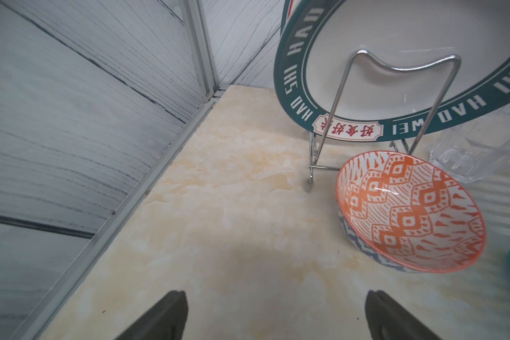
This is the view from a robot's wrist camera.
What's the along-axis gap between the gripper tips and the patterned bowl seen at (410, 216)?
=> 106 mm.
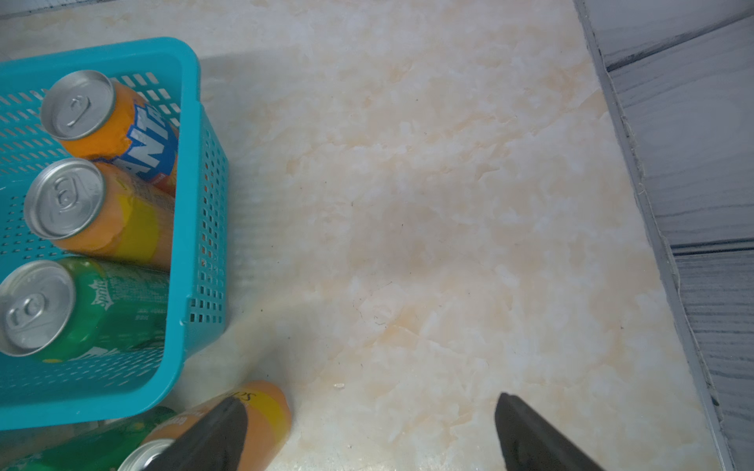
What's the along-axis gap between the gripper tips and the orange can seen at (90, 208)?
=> 101 mm.
